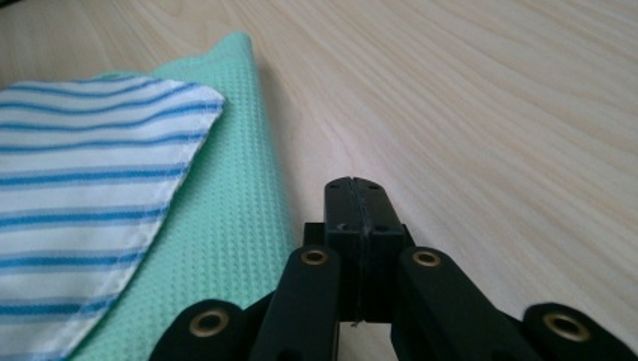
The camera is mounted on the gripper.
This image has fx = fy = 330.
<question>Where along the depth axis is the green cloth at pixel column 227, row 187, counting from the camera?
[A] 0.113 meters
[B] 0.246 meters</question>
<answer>A</answer>
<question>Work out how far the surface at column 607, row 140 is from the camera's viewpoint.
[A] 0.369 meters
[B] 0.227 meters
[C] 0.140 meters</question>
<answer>C</answer>
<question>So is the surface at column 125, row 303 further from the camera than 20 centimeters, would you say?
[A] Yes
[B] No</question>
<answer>B</answer>
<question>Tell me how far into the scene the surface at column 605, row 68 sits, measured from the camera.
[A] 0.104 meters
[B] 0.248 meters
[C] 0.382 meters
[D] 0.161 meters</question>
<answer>D</answer>
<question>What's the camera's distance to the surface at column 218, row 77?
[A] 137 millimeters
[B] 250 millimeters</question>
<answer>A</answer>
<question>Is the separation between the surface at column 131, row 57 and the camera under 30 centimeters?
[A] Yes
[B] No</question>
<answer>A</answer>
